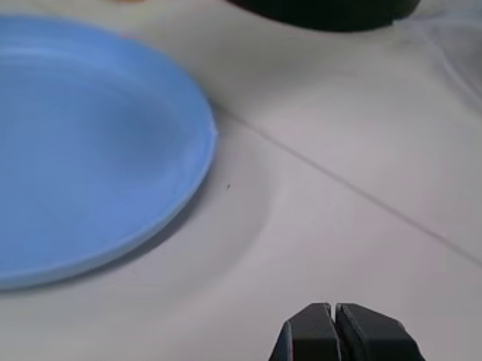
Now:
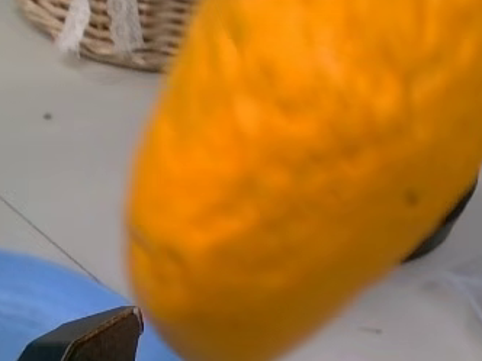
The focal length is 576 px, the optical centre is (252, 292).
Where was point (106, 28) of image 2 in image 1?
out of view
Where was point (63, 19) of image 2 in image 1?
out of view
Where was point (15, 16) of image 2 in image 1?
out of view
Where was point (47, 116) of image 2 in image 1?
out of view
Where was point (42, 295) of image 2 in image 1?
[52, 47]
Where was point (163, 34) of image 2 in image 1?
out of view
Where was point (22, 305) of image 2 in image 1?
[38, 57]
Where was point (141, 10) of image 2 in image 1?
out of view
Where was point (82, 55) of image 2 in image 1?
out of view
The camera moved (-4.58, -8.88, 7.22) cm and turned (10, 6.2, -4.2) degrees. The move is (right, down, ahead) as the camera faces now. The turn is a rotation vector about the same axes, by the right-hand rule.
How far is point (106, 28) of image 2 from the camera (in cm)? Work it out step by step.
Match in image 1: out of view, so can't triangulate
Depth ≈ 45.6 cm
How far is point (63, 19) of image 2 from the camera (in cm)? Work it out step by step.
Match in image 1: out of view, so can't triangulate
Depth ≈ 45.5 cm
